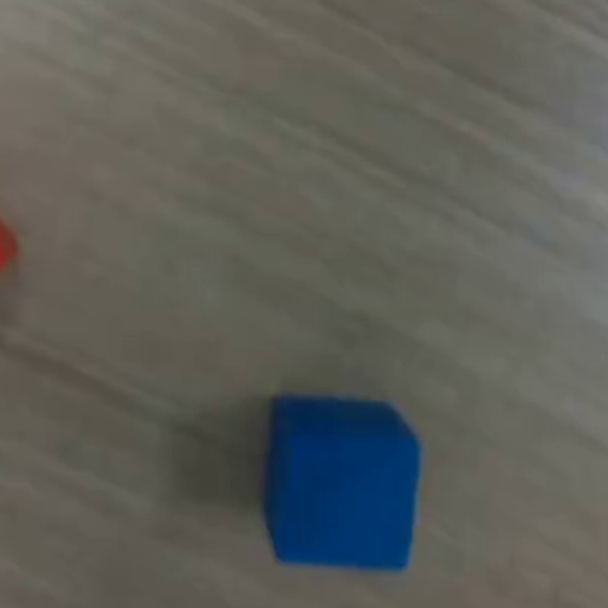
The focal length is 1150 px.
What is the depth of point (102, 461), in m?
0.238
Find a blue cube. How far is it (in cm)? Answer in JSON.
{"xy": [344, 467], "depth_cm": 21.2}
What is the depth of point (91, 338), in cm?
23.5
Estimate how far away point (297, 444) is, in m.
0.211
